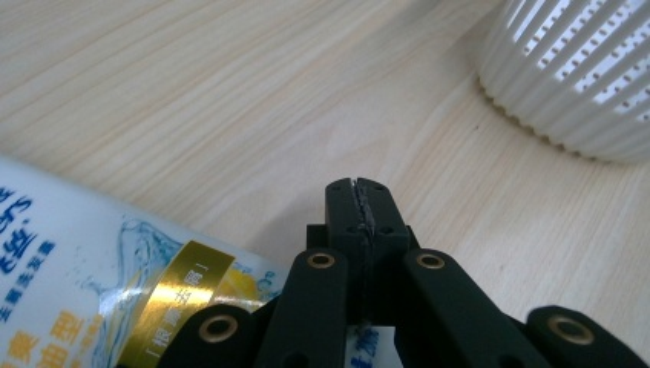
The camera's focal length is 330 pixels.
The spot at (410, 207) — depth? 13.3 cm
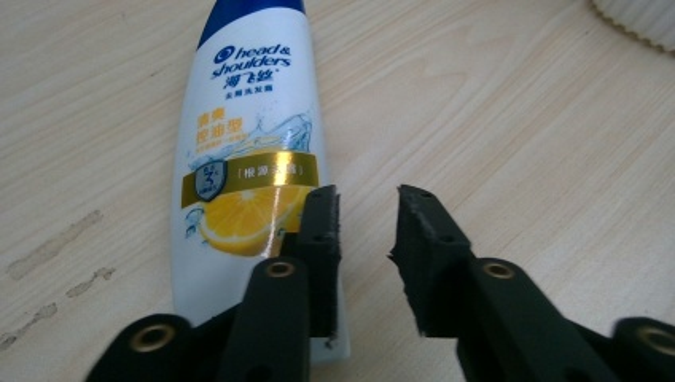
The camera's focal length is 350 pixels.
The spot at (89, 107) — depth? 17.3 cm
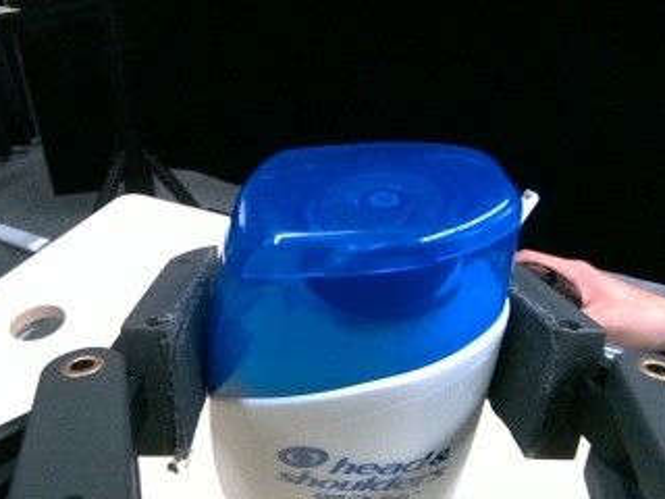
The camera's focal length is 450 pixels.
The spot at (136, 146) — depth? 143.0 cm
